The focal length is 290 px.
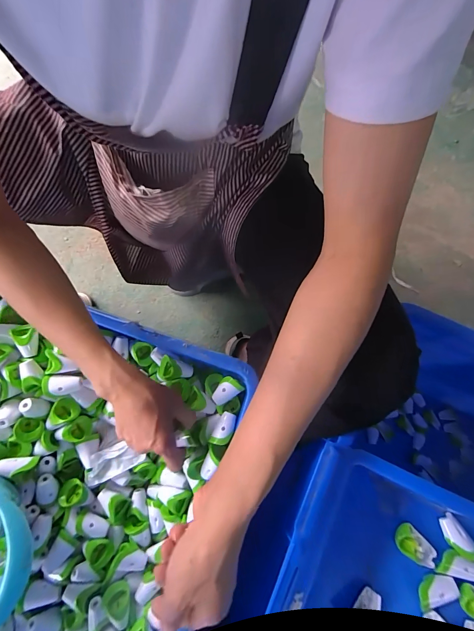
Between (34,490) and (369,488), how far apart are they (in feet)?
1.465

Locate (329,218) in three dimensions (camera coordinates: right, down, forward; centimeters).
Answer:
(7.9, -8.4, 25.2)

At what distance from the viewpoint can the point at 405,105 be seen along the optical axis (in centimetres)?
16.9

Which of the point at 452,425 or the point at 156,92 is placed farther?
the point at 452,425

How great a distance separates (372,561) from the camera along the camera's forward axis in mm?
336

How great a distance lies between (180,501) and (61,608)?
0.656 ft

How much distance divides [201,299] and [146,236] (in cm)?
33.9

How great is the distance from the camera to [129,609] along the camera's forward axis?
0.381 meters

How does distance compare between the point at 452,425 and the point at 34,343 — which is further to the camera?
the point at 452,425

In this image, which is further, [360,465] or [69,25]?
[360,465]

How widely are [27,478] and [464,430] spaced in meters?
0.887

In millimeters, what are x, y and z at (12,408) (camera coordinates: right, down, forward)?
(-297, 124, 389)

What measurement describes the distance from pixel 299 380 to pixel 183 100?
9.21 inches

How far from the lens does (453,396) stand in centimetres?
67.0

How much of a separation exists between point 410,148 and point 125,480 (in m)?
0.510

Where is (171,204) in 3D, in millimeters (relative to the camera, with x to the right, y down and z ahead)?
(-88, -151, 398)

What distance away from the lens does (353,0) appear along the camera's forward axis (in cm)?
15.4

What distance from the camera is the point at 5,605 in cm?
29.9

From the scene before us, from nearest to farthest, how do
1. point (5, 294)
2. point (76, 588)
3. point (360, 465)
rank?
point (5, 294)
point (360, 465)
point (76, 588)

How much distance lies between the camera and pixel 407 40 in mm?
148

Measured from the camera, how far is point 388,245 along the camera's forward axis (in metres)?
0.237

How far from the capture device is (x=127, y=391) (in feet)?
1.089

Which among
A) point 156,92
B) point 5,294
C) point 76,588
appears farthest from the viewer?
point 76,588
